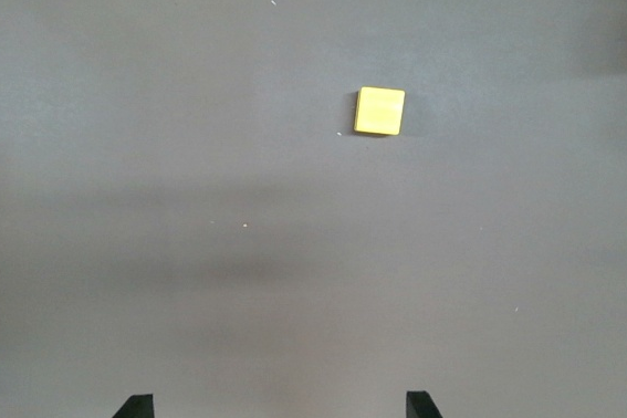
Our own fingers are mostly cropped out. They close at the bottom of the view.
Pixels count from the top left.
- What's the lateral misalignment of the block relative to the jaws in mm?
- Right by 95 mm
- Moving forward 200 mm along where it's aimed, does the hand stay short of the block? Return a boolean.
- True
- Using the camera on the wrist, should the hand be nudged up or down to point right at the block?
- Up
